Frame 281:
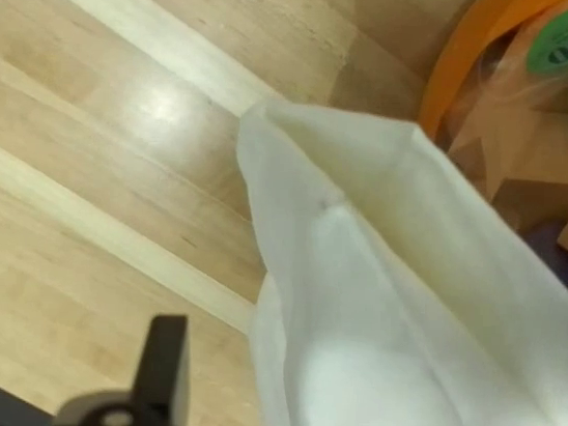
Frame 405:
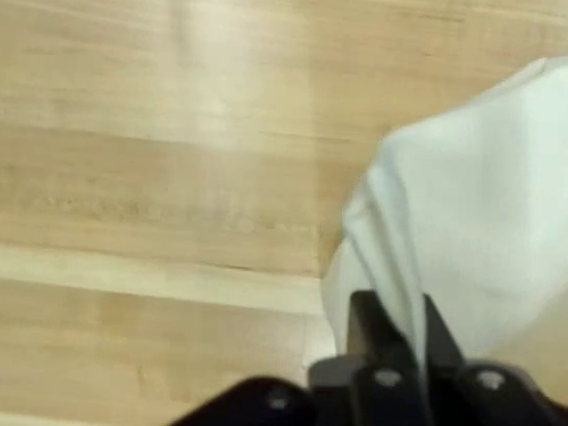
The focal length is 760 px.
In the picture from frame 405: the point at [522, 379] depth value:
12.7 cm.
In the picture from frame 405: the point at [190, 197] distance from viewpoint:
47.4 cm.
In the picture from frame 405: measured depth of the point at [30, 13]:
44.1 cm.
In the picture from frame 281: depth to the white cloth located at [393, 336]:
16.2 cm.
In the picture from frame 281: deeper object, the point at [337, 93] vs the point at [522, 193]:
The point at [337, 93].
